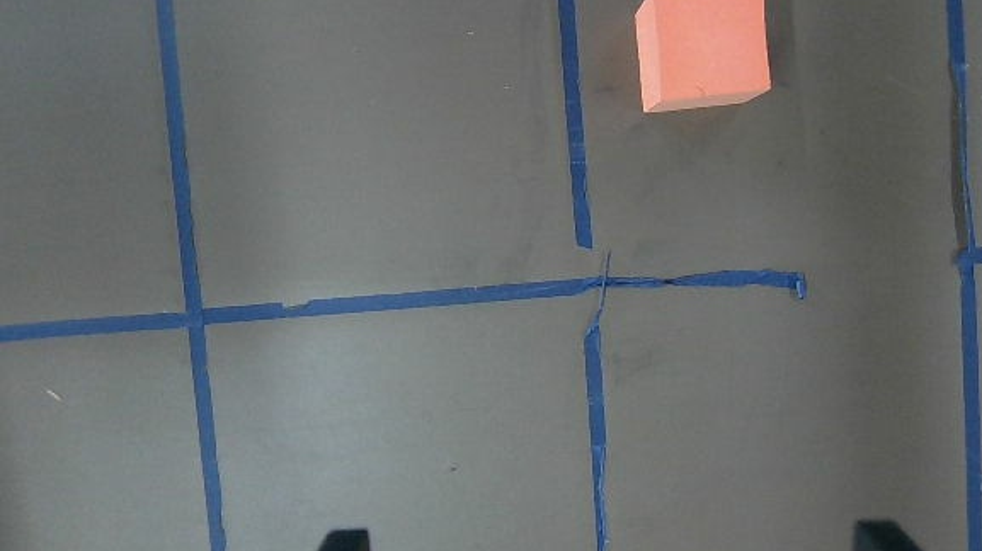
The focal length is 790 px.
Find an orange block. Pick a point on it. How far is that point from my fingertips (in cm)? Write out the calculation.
Where the fingertips would meet: at (606, 543), depth: about 16.0 cm
Orange block: at (703, 45), depth: about 42.6 cm
Forward = object depth - fingertip depth = 42.6 - 16.0 = 26.6 cm
Right of the fingertips: about 7.2 cm
Down from the fingertips: about -17.4 cm
Total distance = sqrt(forward^2 + right^2 + down^2) = sqrt(26.6^2 + 7.2^2 + (-17.4)^2) = 32.6 cm
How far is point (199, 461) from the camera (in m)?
0.495
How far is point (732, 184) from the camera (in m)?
0.488
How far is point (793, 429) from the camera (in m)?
0.498
